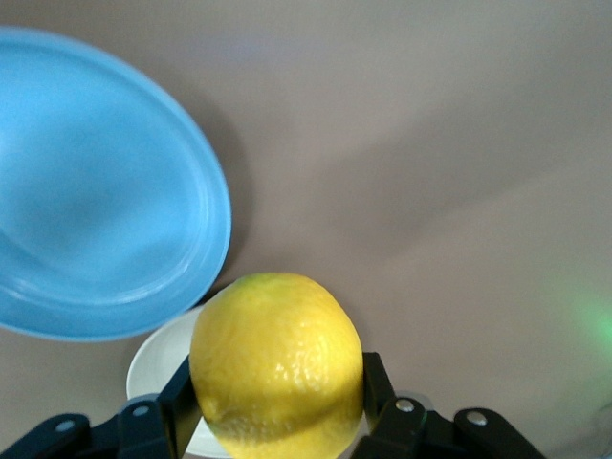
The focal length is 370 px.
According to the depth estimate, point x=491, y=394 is 395 millimeters from the camera.
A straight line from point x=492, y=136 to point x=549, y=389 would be 310 millimeters long.
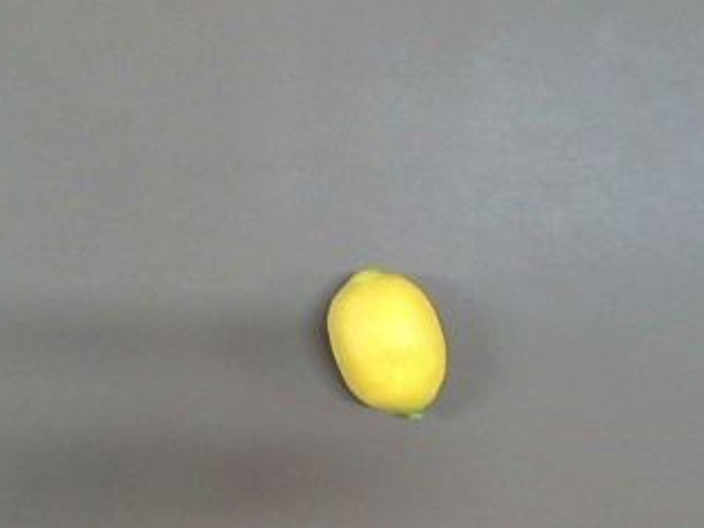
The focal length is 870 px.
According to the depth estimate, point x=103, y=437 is 556 millimeters from the camera.
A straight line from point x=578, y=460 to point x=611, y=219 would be 153 millimeters long.
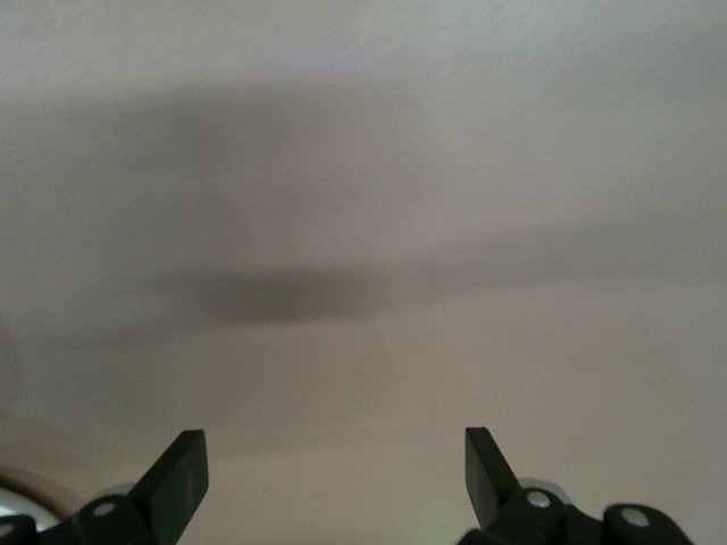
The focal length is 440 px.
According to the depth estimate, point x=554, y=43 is 215 millimeters from the camera.
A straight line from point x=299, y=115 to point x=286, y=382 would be 178 millimeters long.
